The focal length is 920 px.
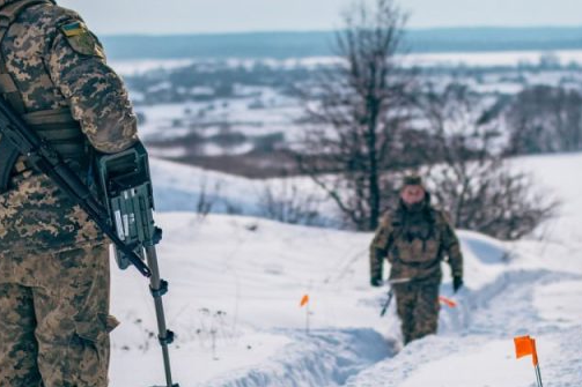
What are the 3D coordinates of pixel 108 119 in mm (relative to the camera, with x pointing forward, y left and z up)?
(4451, 866, 351)

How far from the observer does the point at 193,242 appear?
15.5m

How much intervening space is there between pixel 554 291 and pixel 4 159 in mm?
10992

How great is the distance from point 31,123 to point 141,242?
814 mm

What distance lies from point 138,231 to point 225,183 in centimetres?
5417

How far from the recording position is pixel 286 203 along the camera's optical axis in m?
36.3

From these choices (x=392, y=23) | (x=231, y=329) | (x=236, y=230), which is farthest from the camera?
(x=392, y=23)

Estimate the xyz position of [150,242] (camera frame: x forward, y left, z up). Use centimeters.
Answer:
(493, 74, -26)

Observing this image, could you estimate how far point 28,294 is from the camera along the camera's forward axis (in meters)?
4.70

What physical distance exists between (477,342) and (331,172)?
60.7 feet

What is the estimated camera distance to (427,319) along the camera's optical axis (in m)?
10.2

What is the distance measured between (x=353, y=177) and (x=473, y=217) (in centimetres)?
569

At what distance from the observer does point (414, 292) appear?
10207 mm

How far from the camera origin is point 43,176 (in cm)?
461

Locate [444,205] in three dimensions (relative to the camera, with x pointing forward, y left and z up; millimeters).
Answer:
(31209, -5238, -396)

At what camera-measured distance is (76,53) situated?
446cm

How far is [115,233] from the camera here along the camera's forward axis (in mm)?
4724

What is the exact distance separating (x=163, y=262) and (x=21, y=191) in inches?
331

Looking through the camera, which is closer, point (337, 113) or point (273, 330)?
point (273, 330)

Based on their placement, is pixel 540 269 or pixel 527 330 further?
pixel 540 269

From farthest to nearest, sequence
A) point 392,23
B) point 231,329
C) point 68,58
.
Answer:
1. point 392,23
2. point 231,329
3. point 68,58

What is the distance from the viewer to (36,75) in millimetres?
4571

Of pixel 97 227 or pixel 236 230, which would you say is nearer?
pixel 97 227
